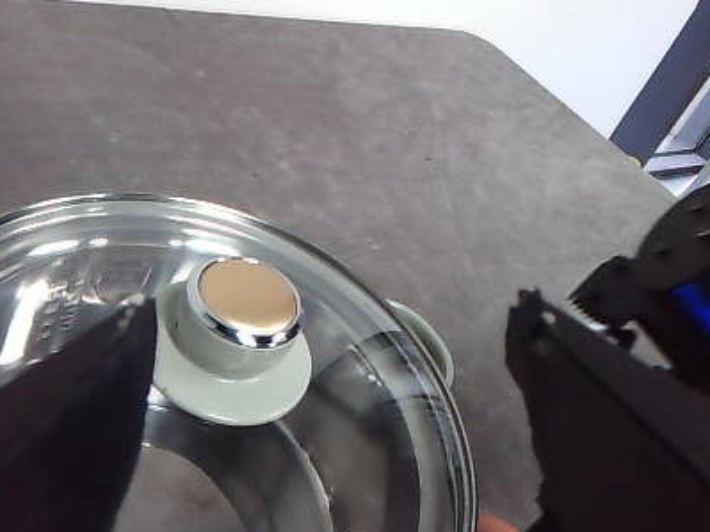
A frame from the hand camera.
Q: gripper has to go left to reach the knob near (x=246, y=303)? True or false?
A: true
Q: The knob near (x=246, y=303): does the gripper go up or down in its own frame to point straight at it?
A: It's down.
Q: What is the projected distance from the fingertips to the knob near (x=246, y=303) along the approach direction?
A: About 5.6 inches.
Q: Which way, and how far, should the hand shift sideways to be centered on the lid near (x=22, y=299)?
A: Roughly 5.4 inches left for the lid near (x=22, y=299).
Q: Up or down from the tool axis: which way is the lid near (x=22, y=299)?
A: It's down.
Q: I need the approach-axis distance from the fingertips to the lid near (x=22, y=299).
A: That'd be 7.8 inches.
